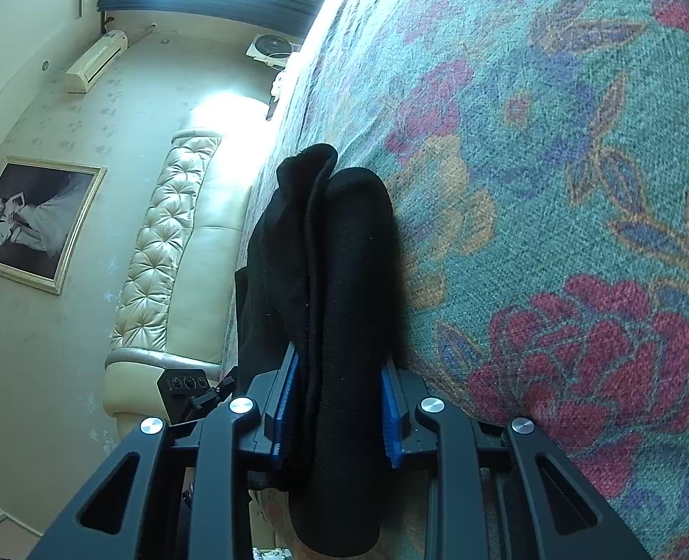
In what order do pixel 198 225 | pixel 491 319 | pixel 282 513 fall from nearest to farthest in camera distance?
1. pixel 491 319
2. pixel 282 513
3. pixel 198 225

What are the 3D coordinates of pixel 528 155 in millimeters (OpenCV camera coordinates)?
(58, -39, 76)

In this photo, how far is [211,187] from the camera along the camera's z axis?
1400 mm

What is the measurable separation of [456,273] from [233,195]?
1.49m

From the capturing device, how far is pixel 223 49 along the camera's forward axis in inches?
84.27

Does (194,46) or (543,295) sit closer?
(543,295)

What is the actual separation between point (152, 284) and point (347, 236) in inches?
54.75

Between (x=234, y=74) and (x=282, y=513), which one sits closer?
(x=282, y=513)

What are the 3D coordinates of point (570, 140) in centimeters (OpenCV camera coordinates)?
(6.4, -3.9, 6.0)

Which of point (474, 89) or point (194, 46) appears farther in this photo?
point (194, 46)

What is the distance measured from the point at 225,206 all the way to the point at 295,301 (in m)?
1.42

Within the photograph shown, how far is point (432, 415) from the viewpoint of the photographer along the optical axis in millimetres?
76

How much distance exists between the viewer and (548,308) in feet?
0.22

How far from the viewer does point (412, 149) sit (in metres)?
0.14

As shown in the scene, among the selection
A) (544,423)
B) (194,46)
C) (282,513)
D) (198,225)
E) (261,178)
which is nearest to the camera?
(544,423)

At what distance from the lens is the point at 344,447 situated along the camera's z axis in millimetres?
95

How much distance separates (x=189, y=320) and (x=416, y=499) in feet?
4.17

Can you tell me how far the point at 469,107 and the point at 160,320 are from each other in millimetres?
1364

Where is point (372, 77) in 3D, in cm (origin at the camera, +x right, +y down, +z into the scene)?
(2.3, -16.7, 20.8)

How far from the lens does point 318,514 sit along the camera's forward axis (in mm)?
89

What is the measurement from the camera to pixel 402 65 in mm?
161

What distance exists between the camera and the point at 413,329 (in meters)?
0.12

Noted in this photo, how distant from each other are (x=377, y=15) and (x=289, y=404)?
34.2 centimetres
